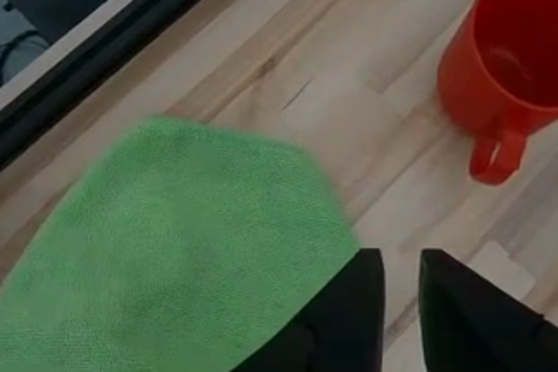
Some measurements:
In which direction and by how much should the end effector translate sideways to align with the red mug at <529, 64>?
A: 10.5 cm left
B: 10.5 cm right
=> B
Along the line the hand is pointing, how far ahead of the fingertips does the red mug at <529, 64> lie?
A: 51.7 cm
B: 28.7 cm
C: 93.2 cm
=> B
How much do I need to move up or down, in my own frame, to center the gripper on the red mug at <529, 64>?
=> 0.3 cm up
